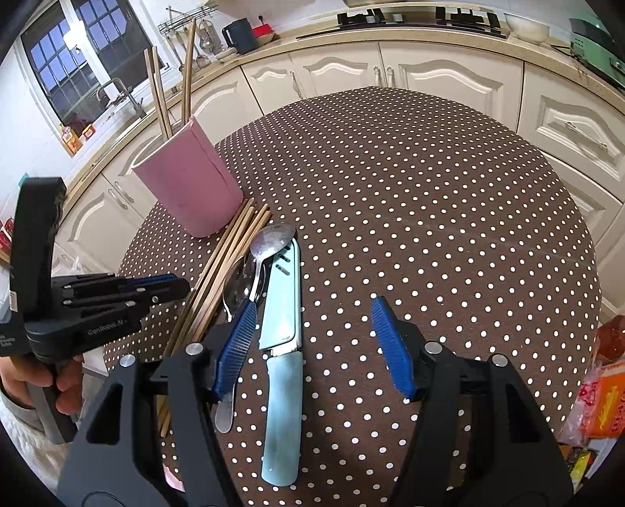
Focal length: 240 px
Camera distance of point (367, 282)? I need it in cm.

15.6 centimeters

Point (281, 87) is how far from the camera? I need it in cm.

89.9 centimeters

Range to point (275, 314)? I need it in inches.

6.1 inches

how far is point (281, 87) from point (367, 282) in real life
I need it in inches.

40.9 inches

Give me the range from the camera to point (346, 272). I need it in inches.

6.5 inches

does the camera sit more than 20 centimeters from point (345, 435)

nope

